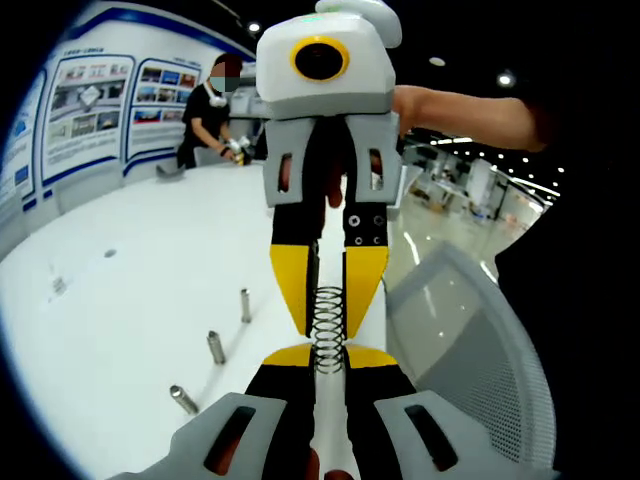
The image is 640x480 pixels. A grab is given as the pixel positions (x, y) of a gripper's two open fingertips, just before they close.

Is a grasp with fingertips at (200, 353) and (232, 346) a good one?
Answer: Yes

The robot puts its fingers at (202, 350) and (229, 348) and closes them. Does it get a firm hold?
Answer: Yes

